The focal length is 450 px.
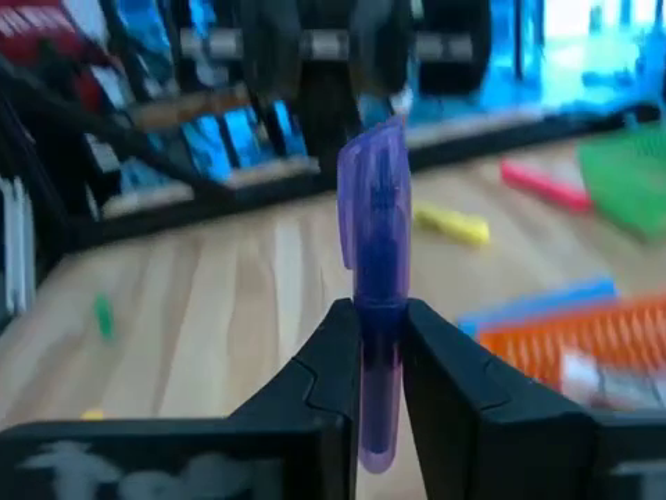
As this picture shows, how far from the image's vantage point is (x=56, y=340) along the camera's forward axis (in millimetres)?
422

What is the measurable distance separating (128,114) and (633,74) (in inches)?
150.08

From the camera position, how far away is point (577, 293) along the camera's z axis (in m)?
0.313

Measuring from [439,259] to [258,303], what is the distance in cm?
17.0

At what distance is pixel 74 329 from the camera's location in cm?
43.2

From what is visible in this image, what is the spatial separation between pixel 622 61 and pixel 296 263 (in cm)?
447.7

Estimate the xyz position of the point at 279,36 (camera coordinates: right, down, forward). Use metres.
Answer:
(-0.028, -0.112, 0.236)

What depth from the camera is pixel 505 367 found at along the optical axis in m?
0.071

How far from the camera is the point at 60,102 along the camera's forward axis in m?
0.510

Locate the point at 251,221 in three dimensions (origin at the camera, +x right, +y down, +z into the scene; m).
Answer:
(-0.101, -0.036, 0.572)

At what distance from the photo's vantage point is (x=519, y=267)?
0.379 meters

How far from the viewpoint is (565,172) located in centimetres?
51.4

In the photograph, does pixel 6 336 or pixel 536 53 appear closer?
pixel 6 336

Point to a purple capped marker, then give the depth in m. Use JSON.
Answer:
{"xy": [373, 224], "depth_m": 0.092}

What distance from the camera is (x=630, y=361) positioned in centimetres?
24.7

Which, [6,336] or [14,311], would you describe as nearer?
[6,336]

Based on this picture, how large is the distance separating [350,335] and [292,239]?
1.404ft

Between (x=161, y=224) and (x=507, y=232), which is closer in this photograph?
(x=507, y=232)
